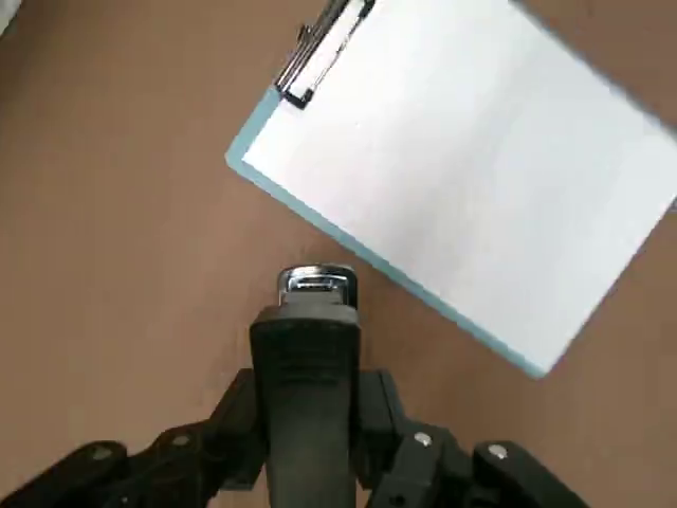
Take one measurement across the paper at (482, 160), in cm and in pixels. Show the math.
True span: about 30.4 cm
Edges: (309, 41), (629, 262)
Span in pixels = sqrt((629 - 309)^2 + (262 - 41)^2) = 389 px
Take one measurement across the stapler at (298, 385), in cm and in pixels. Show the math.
True span: about 2.9 cm
Edges: (255, 385), (357, 385)
Span in pixels = 357 - 255 = 102 px
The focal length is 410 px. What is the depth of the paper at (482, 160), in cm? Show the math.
Depth = focal length * true span / span in pixels = 410 * 30.4 / 389 = 32.0 cm
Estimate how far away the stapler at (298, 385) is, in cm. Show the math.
Depth = focal length * true span / span in pixels = 410 * 2.9 / 102 = 11.7 cm
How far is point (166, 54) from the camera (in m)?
0.291
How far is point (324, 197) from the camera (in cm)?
30.7
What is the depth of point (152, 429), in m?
0.318
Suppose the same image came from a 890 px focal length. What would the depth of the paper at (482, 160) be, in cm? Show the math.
Depth = focal length * true span / span in pixels = 890 * 30.4 / 389 = 69.6 cm
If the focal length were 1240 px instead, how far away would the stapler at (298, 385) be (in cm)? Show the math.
Depth = focal length * true span / span in pixels = 1240 * 2.9 / 102 = 35.3 cm
